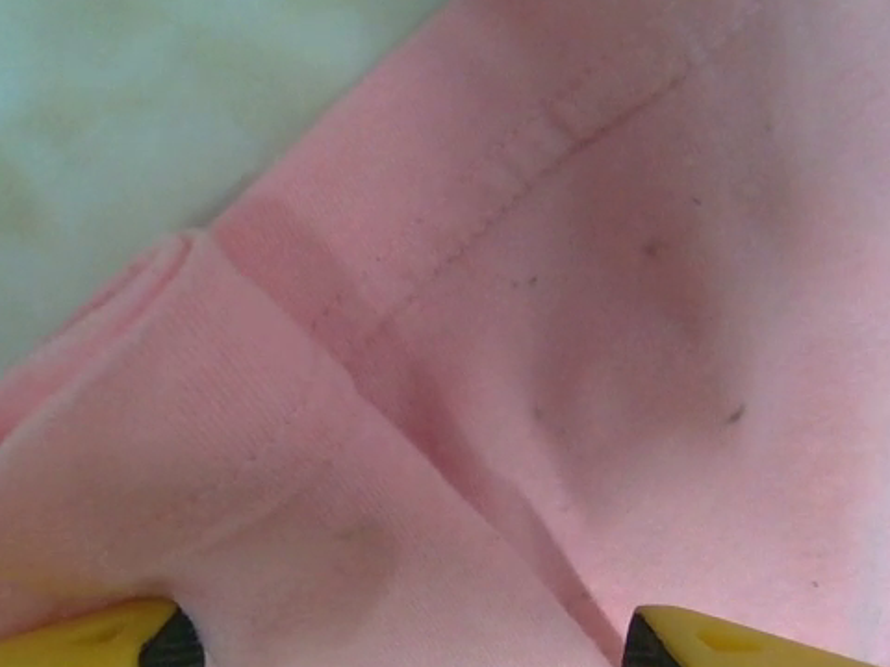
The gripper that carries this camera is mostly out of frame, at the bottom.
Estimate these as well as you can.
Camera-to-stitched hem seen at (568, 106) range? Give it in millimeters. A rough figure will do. 96 millimetres
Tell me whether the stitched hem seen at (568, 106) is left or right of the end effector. right
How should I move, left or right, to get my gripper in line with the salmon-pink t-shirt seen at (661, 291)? right
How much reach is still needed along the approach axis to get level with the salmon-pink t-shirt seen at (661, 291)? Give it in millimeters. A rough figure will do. 32 millimetres
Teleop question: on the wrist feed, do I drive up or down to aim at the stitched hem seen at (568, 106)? up
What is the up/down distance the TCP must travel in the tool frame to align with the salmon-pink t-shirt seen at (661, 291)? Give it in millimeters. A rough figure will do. up by 36 millimetres
